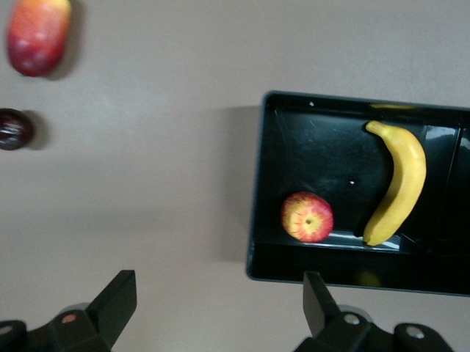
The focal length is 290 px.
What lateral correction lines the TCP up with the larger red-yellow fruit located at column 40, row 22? Around 24 cm left.
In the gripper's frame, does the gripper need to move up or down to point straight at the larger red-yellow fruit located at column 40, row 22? It's up in the gripper's frame.
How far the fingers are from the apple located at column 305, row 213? Approximately 25 cm.
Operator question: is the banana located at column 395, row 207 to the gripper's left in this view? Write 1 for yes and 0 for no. 0
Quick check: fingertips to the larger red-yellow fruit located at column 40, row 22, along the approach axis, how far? About 22 cm.
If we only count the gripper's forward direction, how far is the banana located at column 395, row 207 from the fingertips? Approximately 25 cm.
